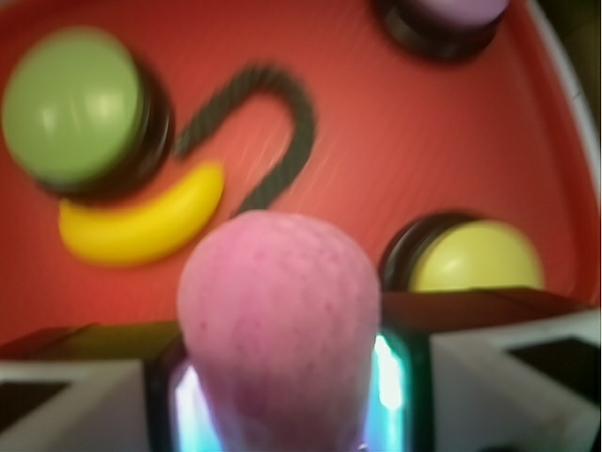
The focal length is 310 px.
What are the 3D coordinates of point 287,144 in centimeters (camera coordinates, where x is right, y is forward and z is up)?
(0.1, 18.9, 5.2)

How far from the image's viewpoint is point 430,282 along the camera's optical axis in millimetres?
152

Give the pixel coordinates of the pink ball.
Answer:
(280, 329)

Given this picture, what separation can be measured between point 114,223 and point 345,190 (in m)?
0.134

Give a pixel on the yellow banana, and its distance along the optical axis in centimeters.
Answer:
[141,220], 16.6 centimeters

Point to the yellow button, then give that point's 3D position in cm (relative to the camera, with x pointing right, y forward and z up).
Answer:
[476,256], at (9.6, 15.3, -1.3)

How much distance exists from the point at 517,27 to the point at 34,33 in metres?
0.333

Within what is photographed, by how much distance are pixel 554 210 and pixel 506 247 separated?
0.279 feet

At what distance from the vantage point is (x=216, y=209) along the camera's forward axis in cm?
18.0

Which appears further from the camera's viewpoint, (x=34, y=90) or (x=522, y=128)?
(x=522, y=128)

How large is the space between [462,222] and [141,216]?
17.3 centimetres

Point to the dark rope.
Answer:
[302, 134]

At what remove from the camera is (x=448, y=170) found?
19.5 cm

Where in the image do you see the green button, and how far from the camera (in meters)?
(74, 103), 0.147 meters

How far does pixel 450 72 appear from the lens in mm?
200

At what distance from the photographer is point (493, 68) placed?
0.203 meters

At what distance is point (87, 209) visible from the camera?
175 millimetres

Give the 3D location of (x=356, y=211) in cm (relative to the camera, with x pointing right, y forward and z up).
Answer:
(4.3, 18.9, 1.2)

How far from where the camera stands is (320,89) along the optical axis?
0.633ft

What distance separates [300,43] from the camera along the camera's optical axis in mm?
194
